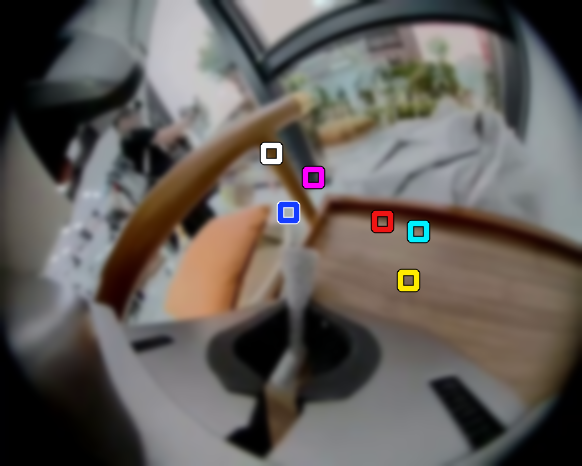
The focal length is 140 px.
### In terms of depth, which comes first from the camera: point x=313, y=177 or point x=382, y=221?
Point x=382, y=221

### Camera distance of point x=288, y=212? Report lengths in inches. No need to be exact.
29 in

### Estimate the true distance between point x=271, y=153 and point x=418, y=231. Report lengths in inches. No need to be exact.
6 in

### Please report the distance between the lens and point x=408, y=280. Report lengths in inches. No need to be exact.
4 in

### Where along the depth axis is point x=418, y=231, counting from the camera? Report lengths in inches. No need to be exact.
4 in

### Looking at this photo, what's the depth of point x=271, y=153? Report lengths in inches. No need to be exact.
4 in

